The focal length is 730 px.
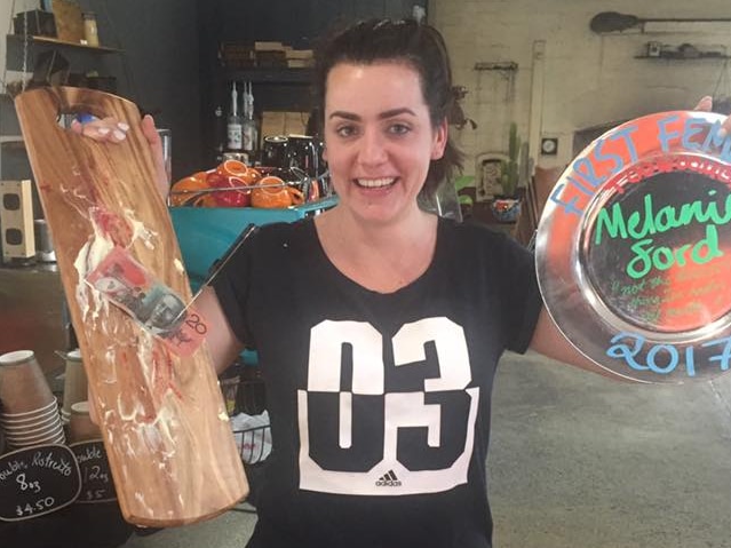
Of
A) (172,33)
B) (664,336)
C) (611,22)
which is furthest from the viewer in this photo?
(611,22)

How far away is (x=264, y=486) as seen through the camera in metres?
1.11

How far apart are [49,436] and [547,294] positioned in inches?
44.8

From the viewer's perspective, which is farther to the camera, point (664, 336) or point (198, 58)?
point (198, 58)

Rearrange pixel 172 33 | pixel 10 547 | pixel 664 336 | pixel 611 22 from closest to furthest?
pixel 664 336 < pixel 10 547 < pixel 172 33 < pixel 611 22

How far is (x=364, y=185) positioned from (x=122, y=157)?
0.35m

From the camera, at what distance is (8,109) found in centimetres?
307

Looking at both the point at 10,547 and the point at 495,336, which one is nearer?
the point at 495,336

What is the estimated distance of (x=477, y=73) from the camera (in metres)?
6.58

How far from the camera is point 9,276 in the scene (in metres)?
2.88

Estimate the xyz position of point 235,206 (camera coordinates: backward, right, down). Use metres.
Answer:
(-1.93, -0.35, -0.18)

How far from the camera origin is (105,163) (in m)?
1.02

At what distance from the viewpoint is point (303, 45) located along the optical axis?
5.06m

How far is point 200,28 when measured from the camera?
17.1 ft

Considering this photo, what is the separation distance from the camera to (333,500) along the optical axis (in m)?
1.05

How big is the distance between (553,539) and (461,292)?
5.51 feet

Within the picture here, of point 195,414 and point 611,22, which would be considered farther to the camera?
point 611,22

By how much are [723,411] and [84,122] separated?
134 inches

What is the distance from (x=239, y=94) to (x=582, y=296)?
4.48 metres

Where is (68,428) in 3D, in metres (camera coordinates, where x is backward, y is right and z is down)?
(-1.69, -0.69, 0.36)

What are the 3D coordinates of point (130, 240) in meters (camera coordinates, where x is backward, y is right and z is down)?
(-1.01, -0.32, -0.05)

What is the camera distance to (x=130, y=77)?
4.27 meters

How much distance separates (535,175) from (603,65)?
5.60m
